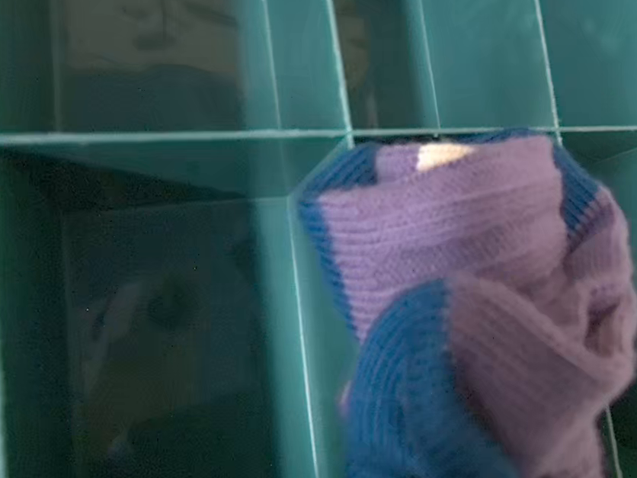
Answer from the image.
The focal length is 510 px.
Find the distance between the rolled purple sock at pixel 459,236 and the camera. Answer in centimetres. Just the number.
8.3
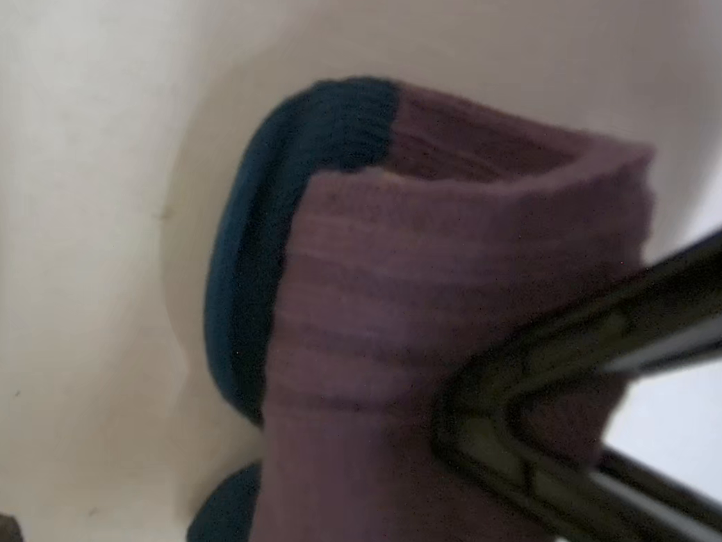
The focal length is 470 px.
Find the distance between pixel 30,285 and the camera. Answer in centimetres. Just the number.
8.9
